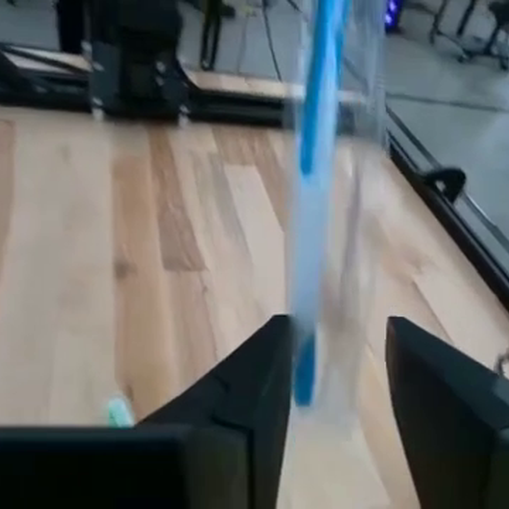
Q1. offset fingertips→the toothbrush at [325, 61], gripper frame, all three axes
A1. Travel 0.004 metres left, 0.060 metres up and 0.010 metres forward.

